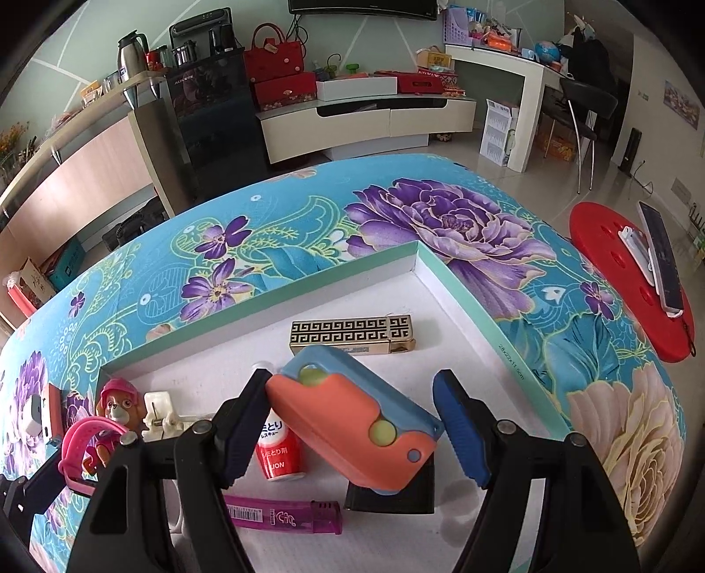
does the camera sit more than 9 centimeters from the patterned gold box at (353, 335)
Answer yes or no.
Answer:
yes
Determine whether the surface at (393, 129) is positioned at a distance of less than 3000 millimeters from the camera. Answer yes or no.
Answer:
yes
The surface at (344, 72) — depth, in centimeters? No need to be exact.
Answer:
113 centimeters
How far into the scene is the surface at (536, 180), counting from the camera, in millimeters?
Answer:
1260 millimeters
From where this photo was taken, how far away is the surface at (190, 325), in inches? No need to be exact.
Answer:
7 inches
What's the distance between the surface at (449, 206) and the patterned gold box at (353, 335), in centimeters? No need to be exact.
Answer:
20 centimeters
